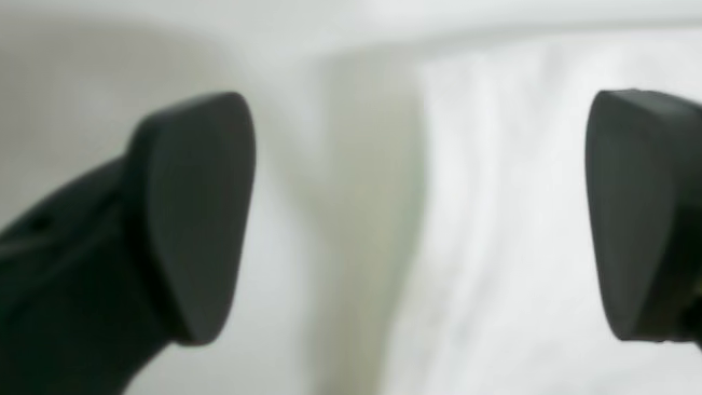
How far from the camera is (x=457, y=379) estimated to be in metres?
0.19

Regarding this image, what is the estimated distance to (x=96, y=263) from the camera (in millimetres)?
79

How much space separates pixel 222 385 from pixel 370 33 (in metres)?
0.12

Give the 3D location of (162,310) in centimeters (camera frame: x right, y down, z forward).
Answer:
(-2.6, 1.6, 8.9)

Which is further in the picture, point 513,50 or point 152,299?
point 513,50

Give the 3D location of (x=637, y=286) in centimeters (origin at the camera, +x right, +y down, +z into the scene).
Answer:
(4.1, 1.3, 7.9)

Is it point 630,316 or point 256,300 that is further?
point 256,300

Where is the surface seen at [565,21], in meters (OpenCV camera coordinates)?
(0.065, -0.054, 0.168)

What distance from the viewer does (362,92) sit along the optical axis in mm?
177

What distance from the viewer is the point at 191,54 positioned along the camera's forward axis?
0.592 feet

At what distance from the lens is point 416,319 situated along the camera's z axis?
188mm

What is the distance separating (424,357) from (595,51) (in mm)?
111

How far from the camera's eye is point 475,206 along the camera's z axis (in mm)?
180

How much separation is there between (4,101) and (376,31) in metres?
0.11

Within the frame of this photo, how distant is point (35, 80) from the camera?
18.5 centimetres

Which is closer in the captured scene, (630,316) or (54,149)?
(630,316)

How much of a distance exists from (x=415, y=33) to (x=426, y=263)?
7.1cm

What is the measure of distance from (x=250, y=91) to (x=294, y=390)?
3.76 inches

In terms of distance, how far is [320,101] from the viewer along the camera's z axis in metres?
0.18

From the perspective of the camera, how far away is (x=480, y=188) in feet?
0.59

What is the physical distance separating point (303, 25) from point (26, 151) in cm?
9.0
